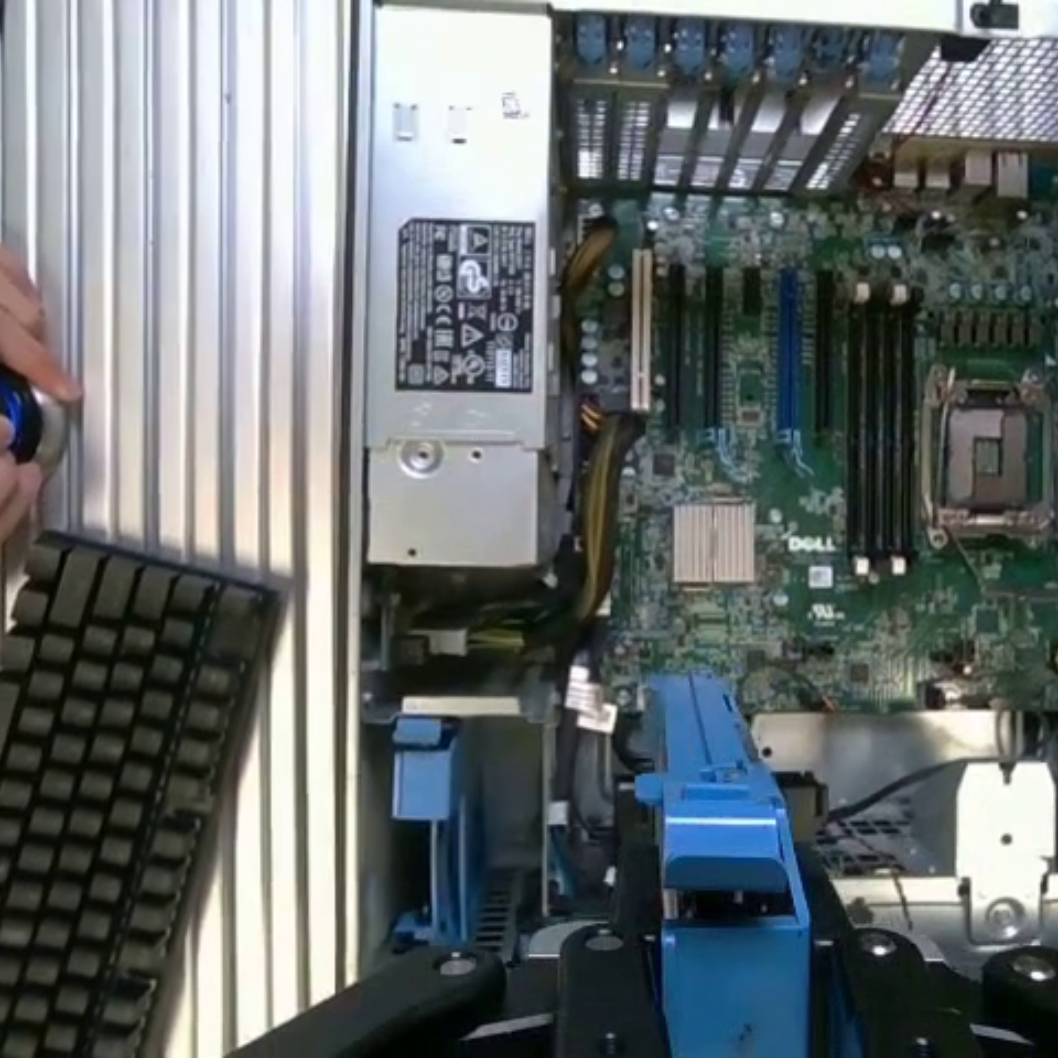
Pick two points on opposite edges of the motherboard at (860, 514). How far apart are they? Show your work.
Actual span ~ 28.5 cm
Edge pixels: (860, 201), (860, 710)
Apparent span = 710 - 201 = 509 px
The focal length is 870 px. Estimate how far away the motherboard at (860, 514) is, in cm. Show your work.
Distance = focal length * actual span / apparent span = 870 * 28.5 / 509 = 48.7 cm
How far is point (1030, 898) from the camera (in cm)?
40.5
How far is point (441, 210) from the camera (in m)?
0.322
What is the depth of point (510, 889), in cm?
44.1
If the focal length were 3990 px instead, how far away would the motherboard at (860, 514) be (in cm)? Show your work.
Distance = focal length * actual span / apparent span = 3990 * 28.5 / 509 = 223.4 cm
